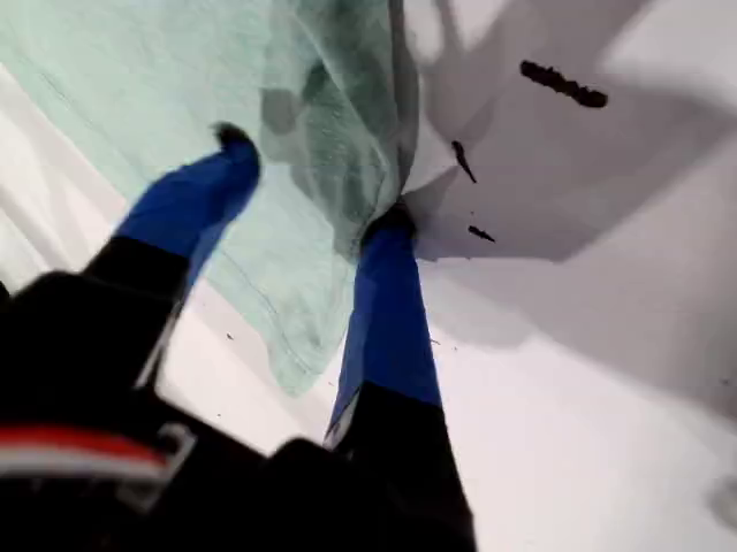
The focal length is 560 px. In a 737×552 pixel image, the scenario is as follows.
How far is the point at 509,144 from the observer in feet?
0.383

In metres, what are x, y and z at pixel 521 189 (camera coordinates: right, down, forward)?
(0.033, -0.019, 0.121)

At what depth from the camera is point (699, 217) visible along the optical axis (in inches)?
4.00

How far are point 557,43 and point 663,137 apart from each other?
0.024 m

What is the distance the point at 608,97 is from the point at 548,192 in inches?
0.93

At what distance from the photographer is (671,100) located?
0.093 metres

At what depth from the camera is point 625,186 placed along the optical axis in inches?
4.19

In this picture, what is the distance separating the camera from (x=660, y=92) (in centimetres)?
9.3

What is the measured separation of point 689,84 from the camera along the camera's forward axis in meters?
0.090

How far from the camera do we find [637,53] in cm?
9.2

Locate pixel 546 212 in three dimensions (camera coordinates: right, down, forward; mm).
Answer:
(39, -14, 121)

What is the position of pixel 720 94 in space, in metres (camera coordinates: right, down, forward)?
(0.055, -0.028, 0.088)

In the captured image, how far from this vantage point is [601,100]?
100mm

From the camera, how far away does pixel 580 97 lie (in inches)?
4.03

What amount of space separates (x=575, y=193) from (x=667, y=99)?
1.00 inches
